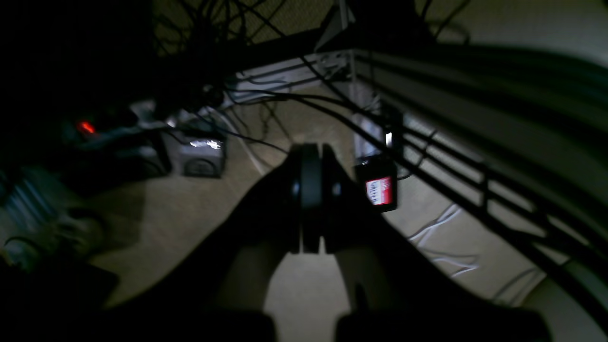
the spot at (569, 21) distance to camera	20.1 inches.
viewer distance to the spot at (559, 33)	20.6 inches.
